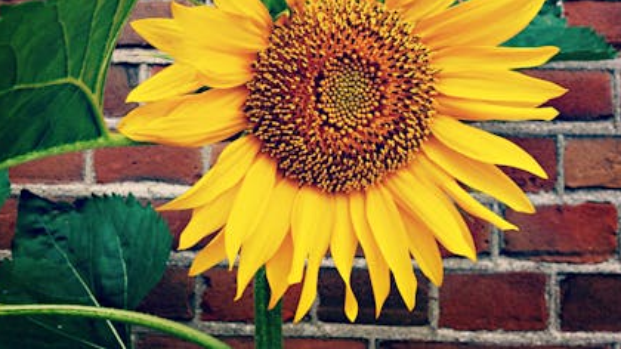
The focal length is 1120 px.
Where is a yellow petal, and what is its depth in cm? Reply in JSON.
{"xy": [188, 119], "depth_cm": 132.1}
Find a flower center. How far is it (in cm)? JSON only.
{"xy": [342, 93], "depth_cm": 142.0}
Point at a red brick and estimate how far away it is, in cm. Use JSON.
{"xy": [564, 234], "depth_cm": 228.4}
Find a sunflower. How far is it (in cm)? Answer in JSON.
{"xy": [346, 107], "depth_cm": 141.3}
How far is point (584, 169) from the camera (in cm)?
228.3
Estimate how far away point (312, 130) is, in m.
1.41
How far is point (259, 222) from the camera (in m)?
1.38
